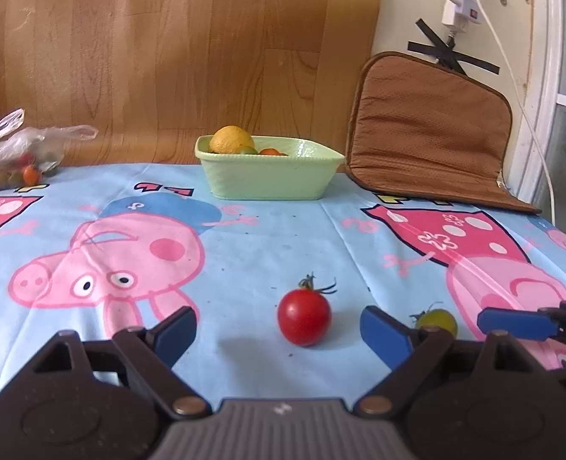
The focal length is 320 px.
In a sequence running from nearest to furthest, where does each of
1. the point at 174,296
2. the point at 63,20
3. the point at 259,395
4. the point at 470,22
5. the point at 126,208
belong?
the point at 259,395 < the point at 174,296 < the point at 126,208 < the point at 63,20 < the point at 470,22

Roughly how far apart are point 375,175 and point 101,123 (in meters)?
0.480

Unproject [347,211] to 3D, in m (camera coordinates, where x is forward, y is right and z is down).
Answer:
(0.339, 0.070, -0.020)

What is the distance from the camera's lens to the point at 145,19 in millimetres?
391

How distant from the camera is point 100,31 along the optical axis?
0.387m

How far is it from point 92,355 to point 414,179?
50.5 centimetres

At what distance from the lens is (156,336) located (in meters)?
0.103

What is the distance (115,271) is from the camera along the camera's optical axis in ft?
0.662

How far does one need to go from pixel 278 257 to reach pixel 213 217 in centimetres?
8.9

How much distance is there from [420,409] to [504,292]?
232 millimetres

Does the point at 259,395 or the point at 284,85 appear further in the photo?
the point at 284,85

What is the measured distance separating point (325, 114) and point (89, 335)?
48.4cm

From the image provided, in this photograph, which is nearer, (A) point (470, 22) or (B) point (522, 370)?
(B) point (522, 370)

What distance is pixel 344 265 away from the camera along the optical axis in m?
0.239

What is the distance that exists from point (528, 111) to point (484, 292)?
0.581m

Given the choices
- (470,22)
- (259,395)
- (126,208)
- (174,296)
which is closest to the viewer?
(259,395)

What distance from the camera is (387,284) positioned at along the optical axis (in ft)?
0.727

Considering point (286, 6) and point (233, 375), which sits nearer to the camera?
point (233, 375)

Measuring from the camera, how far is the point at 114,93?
44.9 centimetres

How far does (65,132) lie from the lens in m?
0.402

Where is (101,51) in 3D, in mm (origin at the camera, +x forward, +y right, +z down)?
(406, -308, -307)

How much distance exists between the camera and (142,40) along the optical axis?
0.409 m

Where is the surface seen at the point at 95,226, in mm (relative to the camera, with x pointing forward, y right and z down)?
(259, -177, -5)
